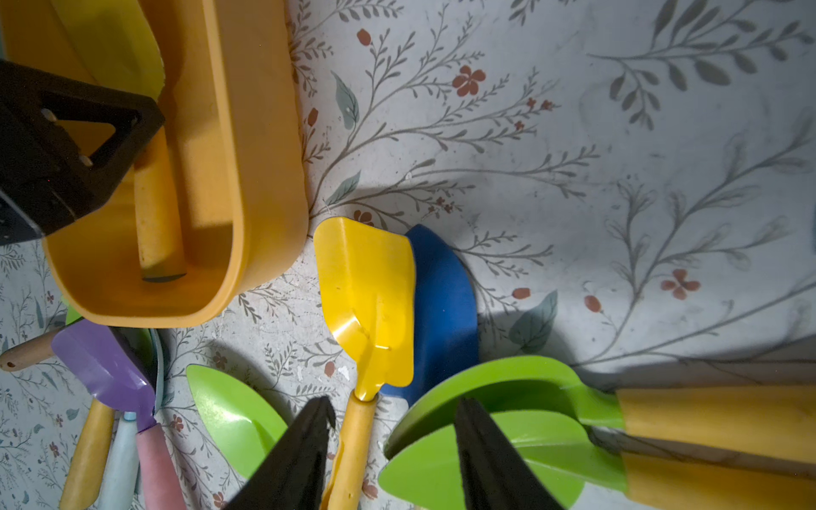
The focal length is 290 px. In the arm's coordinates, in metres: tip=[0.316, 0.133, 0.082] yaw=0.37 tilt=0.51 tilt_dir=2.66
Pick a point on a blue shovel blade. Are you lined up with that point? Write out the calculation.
Blue shovel blade: at (446, 301)
Where the gripper would land: (440, 335)
Gap right in the picture ≈ 0.003 m
Gap up in the picture ≈ 0.018 m
Picture right, in the arm's axes = (cos(yaw), sin(yaw)) = (cos(0.37), sin(0.37)) = (0.932, 0.362)
Picture up, in the arm's axes = (-sin(yaw), cos(yaw)) = (-0.362, 0.932)
Move = gap right × picture right + gap up × picture up = 0.003 × (0.932, 0.362) + 0.018 × (-0.362, 0.932) = (-0.004, 0.018) m
Target = tip + move = (0.316, 0.133) + (-0.004, 0.018) = (0.312, 0.151) m
Length of the move = √((-0.004)² + 0.018²) = 0.018 m
Lined up (within 0.02 m)? 0.018 < 0.02, so yes
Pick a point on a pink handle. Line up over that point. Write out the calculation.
Pink handle: at (160, 468)
Where the gripper would land: (440, 335)
Gap right in the picture ≈ -0.237 m
Gap up in the picture ≈ -0.140 m
Picture right, in the arm's axes = (cos(yaw), sin(yaw)) = (cos(0.37), sin(0.37)) = (0.932, 0.362)
Picture up, in the arm's axes = (-sin(yaw), cos(yaw)) = (-0.362, 0.932)
Move = gap right × picture right + gap up × picture up = -0.237 × (0.932, 0.362) + (-0.140) × (-0.362, 0.932) = (-0.170, -0.216) m
Target = tip + move = (0.316, 0.133) + (-0.170, -0.216) = (0.146, -0.083) m
Length of the move = √((-0.170)² + (-0.216)²) = 0.275 m
Lined up before the move (within 0.02 m)? 0.275 ≥ 0.02, so no
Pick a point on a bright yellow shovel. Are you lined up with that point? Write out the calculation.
Bright yellow shovel: at (366, 301)
Where the gripper would land: (440, 335)
Gap right in the picture ≈ -0.044 m
Gap up in the picture ≈ 0.015 m
Picture right, in the arm's axes = (cos(yaw), sin(yaw)) = (cos(0.37), sin(0.37)) = (0.932, 0.362)
Picture up, in the arm's axes = (-sin(yaw), cos(yaw)) = (-0.362, 0.932)
Move = gap right × picture right + gap up × picture up = -0.044 × (0.932, 0.362) + 0.015 × (-0.362, 0.932) = (-0.046, -0.002) m
Target = tip + move = (0.316, 0.133) + (-0.046, -0.002) = (0.270, 0.131) m
Length of the move = √((-0.046)² + (-0.002)²) = 0.046 m
Lined up (within 0.02 m)? 0.046 ≥ 0.02, so no
